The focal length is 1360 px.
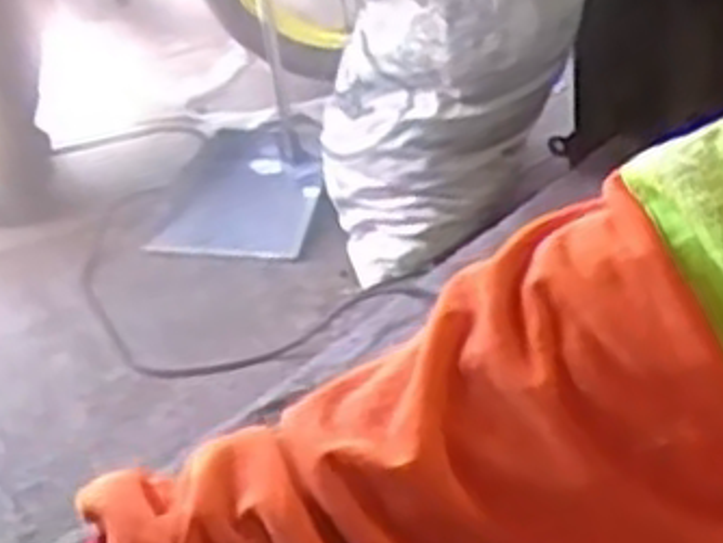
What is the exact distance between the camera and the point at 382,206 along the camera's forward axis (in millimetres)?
1922

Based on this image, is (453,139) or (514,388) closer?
(514,388)

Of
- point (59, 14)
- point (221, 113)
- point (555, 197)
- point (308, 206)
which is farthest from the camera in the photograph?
point (59, 14)

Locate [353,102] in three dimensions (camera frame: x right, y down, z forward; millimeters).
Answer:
(-10, -231, 1854)

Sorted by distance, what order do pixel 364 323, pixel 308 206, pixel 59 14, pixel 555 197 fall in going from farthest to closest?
pixel 59 14 → pixel 308 206 → pixel 555 197 → pixel 364 323

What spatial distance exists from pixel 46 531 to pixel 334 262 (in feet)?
2.002

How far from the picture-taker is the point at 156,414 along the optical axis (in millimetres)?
1685

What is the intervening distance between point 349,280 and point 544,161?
1.320 ft

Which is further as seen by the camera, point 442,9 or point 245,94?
point 245,94

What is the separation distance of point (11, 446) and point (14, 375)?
5.61 inches

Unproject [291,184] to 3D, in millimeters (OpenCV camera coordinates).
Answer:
(-111, -137, 2152)

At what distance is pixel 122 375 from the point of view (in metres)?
1.767

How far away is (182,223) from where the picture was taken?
6.835ft

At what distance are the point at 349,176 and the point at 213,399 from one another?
0.365 metres

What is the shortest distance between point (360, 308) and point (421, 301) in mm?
136

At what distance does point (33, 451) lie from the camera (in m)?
1.630

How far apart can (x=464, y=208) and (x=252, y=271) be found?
325 mm

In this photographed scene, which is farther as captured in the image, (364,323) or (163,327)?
(163,327)

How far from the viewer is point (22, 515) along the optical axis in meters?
1.533

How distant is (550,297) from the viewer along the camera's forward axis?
1.223 ft

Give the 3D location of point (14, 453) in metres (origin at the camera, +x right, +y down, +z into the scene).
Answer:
(-0.404, 0.211, 1.632)

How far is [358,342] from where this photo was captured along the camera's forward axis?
1.611m

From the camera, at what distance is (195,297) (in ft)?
6.390
